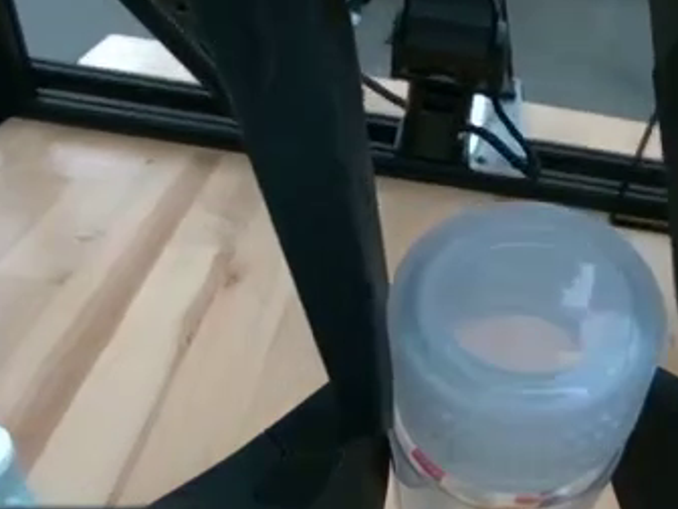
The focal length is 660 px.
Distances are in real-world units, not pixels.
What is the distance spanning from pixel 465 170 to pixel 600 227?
473 millimetres

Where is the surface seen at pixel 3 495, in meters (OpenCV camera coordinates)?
(-0.139, 0.101, 0.292)

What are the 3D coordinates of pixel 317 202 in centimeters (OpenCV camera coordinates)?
(-0.2, -0.6, 7.4)

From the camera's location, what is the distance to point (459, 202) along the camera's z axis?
0.536 meters

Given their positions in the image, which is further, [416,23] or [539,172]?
[539,172]

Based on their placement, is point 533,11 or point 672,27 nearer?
point 672,27

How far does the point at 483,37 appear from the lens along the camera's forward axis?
17.79 inches

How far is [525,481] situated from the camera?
7.3 centimetres

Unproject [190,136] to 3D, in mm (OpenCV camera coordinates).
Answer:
(-123, -100, 575)

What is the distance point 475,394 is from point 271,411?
317mm

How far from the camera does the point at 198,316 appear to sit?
427 mm

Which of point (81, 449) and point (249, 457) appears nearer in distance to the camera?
point (249, 457)

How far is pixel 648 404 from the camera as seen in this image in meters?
0.079

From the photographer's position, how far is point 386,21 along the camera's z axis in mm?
2932

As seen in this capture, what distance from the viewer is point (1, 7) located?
53.5cm

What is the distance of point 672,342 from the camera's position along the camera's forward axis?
42.1cm

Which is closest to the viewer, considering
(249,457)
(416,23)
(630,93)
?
(249,457)

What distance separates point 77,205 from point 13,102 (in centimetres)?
14.4

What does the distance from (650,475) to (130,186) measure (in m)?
0.498

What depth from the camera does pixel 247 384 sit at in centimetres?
38.8

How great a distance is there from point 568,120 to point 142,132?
407 mm

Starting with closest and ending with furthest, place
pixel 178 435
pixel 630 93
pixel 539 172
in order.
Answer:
pixel 178 435 → pixel 539 172 → pixel 630 93

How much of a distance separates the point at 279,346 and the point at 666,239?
334mm
